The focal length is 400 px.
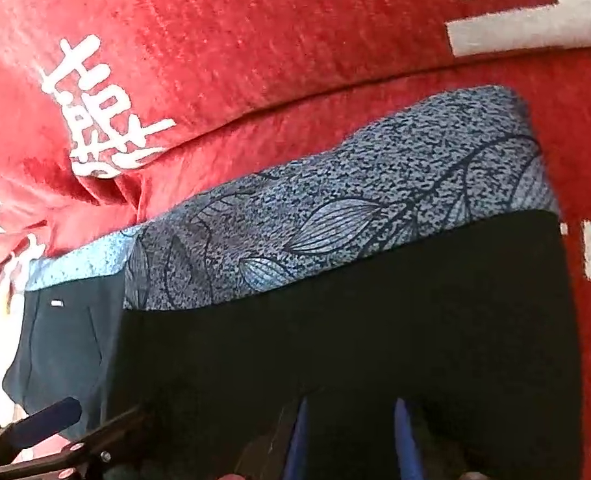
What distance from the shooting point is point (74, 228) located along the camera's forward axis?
47.4cm

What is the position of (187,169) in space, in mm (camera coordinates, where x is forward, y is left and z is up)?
(338, 95, 63)

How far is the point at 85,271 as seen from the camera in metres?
0.387

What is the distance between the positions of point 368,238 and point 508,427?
0.076m

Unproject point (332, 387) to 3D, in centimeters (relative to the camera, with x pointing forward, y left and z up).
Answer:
(12.8, -1.2, -5.0)

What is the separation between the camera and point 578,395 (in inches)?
3.46

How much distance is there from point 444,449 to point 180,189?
302 mm

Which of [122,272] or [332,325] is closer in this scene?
[332,325]

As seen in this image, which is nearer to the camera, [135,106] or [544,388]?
[544,388]

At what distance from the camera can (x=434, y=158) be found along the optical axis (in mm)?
126

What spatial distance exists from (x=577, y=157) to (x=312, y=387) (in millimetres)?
146

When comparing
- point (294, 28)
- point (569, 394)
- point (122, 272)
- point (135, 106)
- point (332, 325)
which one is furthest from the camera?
point (122, 272)

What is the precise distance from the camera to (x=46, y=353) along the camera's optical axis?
0.394 m

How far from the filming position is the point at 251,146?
0.917ft

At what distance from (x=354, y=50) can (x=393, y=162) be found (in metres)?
0.090

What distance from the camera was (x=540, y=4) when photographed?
0.135 metres

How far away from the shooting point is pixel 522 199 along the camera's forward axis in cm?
11.1

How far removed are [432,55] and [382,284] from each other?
0.419ft

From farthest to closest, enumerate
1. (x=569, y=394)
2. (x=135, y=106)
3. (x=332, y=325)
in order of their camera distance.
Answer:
1. (x=135, y=106)
2. (x=332, y=325)
3. (x=569, y=394)

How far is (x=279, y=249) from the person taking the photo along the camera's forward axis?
0.516ft

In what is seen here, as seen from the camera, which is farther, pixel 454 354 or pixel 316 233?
pixel 316 233

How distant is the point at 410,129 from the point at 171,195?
0.257 meters

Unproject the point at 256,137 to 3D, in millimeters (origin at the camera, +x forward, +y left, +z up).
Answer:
(279, 29, 74)
